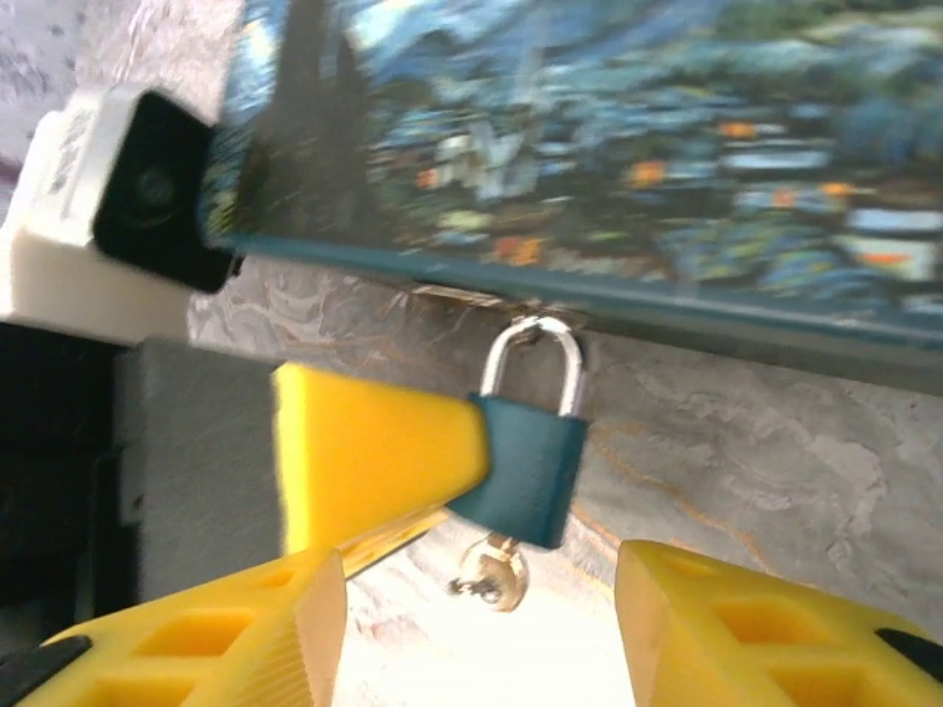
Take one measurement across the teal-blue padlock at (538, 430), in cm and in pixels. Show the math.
Real size: about 1.9 cm
Edge pixels: (485, 419), (584, 440)
Size in pixels = sqrt((584 - 485)^2 + (440 - 419)^2) = 101 px
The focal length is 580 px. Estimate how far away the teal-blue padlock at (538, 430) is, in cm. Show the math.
Distance = focal length * real size / size in pixels = 580 * 1.9 / 101 = 10.9 cm
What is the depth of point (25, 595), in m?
0.11
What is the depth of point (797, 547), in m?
0.11
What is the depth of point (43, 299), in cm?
13.1
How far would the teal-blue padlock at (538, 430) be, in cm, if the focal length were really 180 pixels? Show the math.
Distance = focal length * real size / size in pixels = 180 * 1.9 / 101 = 3.4 cm
